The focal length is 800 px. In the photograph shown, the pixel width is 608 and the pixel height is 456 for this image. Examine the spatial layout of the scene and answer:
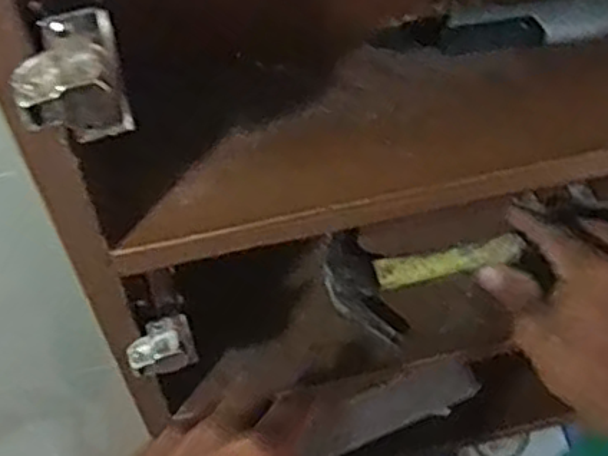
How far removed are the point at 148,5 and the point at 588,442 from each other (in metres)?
0.387

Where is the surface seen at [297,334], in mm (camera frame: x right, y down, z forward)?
(-5, 79, 596)

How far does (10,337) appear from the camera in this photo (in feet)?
4.355

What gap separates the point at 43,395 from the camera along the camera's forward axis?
136.1 cm

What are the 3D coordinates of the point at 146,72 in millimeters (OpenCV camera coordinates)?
(-110, -109, 560)

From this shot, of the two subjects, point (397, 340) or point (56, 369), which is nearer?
point (397, 340)

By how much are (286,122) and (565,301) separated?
0.663ft

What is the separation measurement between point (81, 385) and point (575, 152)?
3.771ft

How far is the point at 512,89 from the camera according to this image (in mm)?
443

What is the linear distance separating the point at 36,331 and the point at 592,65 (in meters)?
1.123

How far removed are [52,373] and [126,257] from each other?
1065 millimetres

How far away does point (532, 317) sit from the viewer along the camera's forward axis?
0.501m

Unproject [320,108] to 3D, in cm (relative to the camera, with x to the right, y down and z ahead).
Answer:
(0.9, -6.4, 43.1)

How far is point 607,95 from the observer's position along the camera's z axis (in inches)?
17.33

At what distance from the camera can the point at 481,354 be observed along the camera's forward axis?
23.18 inches

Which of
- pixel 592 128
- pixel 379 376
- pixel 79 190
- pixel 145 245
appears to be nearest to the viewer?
pixel 79 190

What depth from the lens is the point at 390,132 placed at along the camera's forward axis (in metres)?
0.431

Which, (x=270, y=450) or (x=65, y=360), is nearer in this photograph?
(x=270, y=450)

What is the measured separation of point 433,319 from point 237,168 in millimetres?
255

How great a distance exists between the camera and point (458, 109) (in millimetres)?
437

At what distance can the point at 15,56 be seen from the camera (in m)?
0.278

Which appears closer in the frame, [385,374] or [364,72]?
[364,72]

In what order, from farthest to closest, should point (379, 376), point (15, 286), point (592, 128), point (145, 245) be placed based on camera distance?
point (15, 286)
point (379, 376)
point (592, 128)
point (145, 245)
